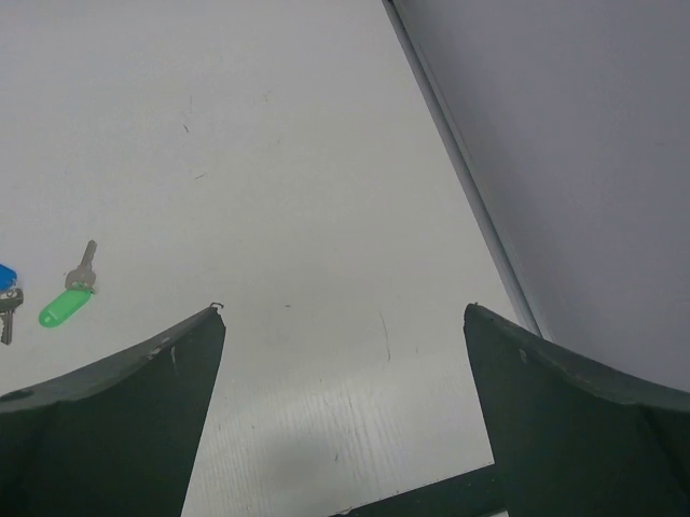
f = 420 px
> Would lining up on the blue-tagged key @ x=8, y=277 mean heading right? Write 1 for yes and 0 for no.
0
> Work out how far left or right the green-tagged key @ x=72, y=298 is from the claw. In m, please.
Left 0.250 metres.
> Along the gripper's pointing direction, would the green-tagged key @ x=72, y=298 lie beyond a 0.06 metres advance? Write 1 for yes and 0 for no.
1
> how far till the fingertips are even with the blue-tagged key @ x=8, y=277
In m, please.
About 0.152 metres.
